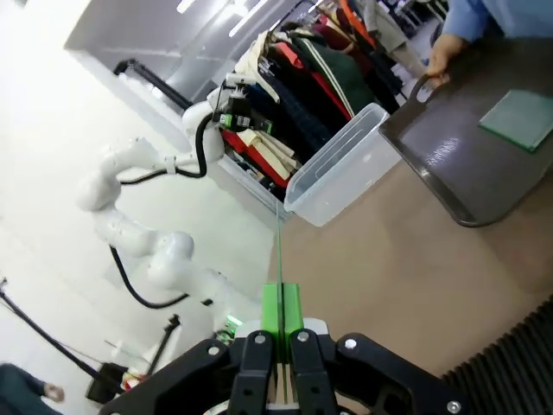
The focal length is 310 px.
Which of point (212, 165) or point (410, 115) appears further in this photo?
point (212, 165)

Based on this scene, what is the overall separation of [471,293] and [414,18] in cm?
683.9

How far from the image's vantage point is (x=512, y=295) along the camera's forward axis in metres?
0.245

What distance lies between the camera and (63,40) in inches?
60.91

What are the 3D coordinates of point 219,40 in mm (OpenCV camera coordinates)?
(-973, -2921, 4615)

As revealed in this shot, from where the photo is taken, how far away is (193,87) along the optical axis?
555.6cm

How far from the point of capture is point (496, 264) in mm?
289

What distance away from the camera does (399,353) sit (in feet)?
1.055

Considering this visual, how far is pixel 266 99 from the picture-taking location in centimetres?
184.0

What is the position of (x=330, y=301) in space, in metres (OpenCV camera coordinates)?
(0.092, 0.150, 0.517)

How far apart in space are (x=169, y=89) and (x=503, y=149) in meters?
2.247

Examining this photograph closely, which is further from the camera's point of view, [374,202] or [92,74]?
[92,74]

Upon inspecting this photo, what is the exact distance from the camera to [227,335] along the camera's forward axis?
92.1 centimetres

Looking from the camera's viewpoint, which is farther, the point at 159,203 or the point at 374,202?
the point at 159,203

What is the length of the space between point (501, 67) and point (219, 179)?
1819 mm

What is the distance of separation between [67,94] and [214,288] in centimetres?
181.8

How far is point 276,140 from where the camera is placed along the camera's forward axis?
194.9 cm
